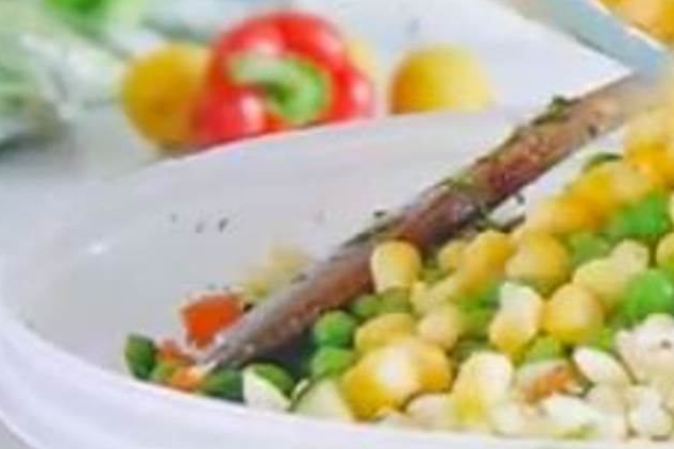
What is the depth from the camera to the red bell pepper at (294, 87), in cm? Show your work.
Edge pixels: (192, 118), (373, 85)
Real size across the view ≈ 7.2 cm
Size in the image = √((373 − 192)² + (118 − 85)²) = 184 px
Focal length ≈ 4020 px
Distance = focal length × real size ÷ size in the image = 4020 × 7.2 ÷ 184 = 157.3 cm
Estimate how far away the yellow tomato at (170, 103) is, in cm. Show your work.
Edge pixels: (166, 43), (166, 151)
Real size across the view ≈ 4.2 cm
Size in the image = 151 − 43 = 108 px
Distance = focal length × real size ÷ size in the image = 4020 × 4.2 ÷ 108 = 156.3 cm
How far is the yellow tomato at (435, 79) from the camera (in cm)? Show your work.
Edge pixels: (389, 90), (492, 85)
Real size across the view ≈ 4.1 cm
Size in the image = √((492 − 389)² + (90 − 85)²) = 103 px
Distance = focal length × real size ÷ size in the image = 4020 × 4.1 ÷ 103 = 160.0 cm
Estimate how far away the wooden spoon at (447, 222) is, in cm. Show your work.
Edge pixels: (200, 369), (644, 77)
Real size across the view ≈ 10.4 cm
Size in the image = √((644 − 200)² + (369 − 77)²) = 531 px
Distance = focal length × real size ÷ size in the image = 4020 × 10.4 ÷ 531 = 78.7 cm
